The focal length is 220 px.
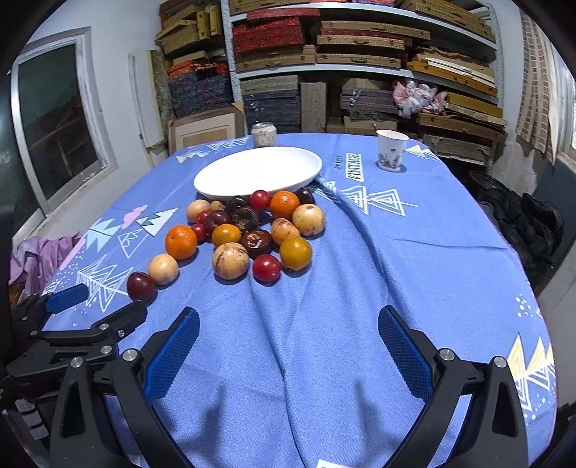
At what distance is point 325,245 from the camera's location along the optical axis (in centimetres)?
28.2

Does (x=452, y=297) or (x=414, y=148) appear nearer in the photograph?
(x=452, y=297)

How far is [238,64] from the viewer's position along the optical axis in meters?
1.077

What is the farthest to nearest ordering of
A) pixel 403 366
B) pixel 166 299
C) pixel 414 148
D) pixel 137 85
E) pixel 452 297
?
pixel 137 85 > pixel 414 148 > pixel 166 299 > pixel 452 297 > pixel 403 366

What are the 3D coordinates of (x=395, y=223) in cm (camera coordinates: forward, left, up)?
(30.0, -15.7, 3.4)

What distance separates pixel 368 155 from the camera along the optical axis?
1.687 feet

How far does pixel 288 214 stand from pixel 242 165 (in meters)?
0.267

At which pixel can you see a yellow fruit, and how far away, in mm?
(295, 253), 239 mm

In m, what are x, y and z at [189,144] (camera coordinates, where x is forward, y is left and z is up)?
(1.410, 0.742, 0.757)

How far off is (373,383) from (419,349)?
110 mm

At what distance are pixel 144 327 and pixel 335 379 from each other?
0.213 meters

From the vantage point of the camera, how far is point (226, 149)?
2.127 feet

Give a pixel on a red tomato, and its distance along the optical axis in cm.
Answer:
(266, 267), 23.3 cm

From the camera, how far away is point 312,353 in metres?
0.176

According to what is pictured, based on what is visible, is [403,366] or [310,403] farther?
[310,403]

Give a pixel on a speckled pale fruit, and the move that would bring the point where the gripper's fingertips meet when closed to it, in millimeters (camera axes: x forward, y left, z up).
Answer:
(230, 260), offset (108, 66, 20)

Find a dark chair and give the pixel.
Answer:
[522,216]

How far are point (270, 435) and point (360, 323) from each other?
12.9 centimetres

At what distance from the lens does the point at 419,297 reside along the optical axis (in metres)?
0.201

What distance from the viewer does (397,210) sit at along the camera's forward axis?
324 millimetres

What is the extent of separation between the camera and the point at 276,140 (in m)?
0.534
